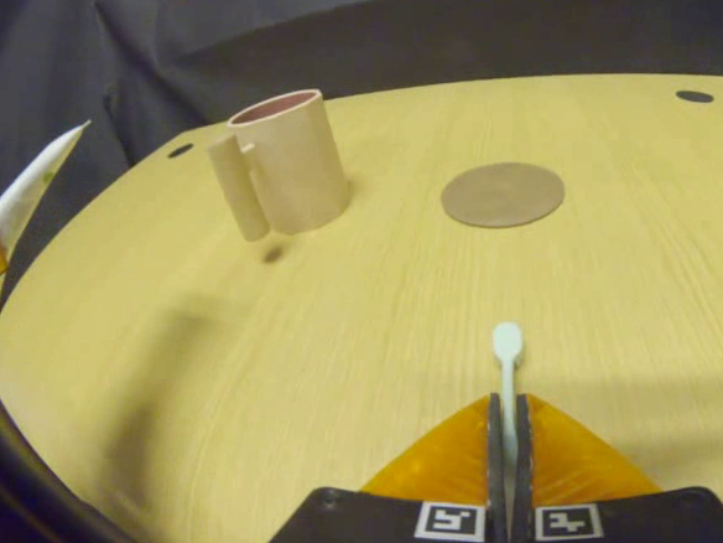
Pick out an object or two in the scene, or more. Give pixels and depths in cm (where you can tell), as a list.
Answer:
- pale toothbrush (506,353): 15.9 cm
- coaster (503,194): 27.2 cm
- toothpaste (8,232)
- cup (284,161): 27.6 cm
- wooden desk (710,286): 14.7 cm

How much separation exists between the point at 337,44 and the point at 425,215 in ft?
1.632

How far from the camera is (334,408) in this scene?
0.180 meters

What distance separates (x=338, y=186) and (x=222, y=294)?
130 millimetres

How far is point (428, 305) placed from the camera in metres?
0.211

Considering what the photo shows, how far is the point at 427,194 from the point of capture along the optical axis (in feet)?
0.993

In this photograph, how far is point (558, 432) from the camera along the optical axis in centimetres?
10.8

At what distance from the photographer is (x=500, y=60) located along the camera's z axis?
0.504 metres

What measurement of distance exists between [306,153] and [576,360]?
231 millimetres

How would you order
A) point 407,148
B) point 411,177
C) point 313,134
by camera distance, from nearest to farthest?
1. point 313,134
2. point 411,177
3. point 407,148

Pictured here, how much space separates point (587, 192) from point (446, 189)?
10.9cm

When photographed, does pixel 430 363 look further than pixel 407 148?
No

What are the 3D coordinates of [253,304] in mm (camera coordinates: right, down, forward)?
(-74, 26, 260)

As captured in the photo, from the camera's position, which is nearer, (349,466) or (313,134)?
(349,466)

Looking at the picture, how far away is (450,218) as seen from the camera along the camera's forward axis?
0.268 metres

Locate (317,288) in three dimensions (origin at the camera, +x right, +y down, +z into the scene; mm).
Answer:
(-28, 12, 253)

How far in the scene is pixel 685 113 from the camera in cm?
29.8

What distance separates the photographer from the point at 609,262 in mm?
188
